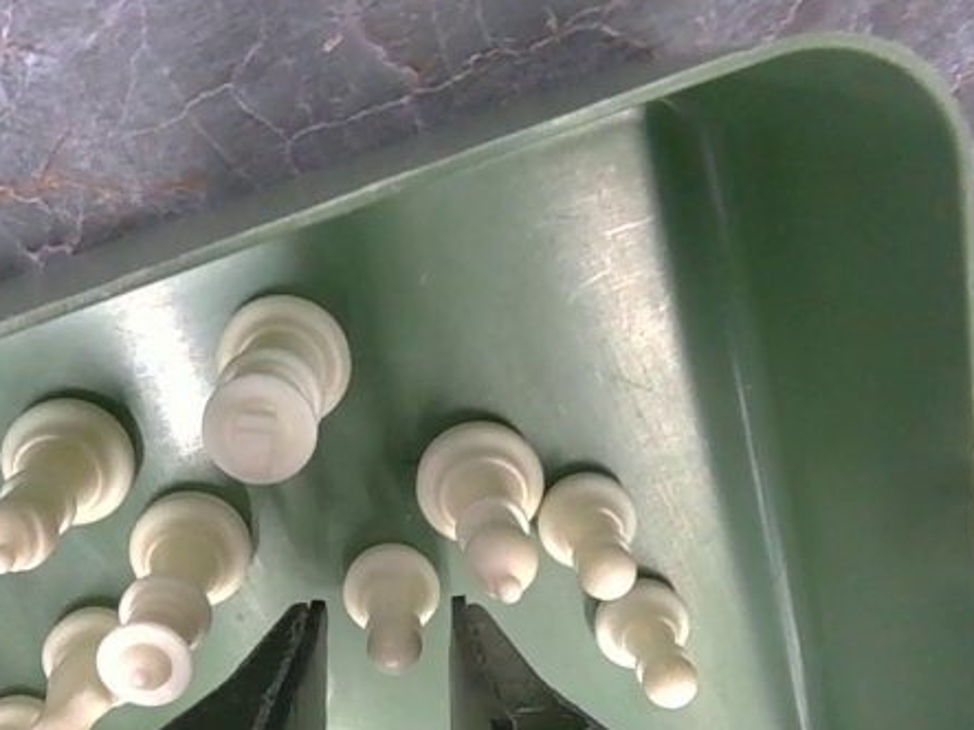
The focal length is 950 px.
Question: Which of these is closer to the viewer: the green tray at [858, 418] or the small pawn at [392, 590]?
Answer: green tray

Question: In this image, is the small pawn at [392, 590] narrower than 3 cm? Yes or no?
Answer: yes

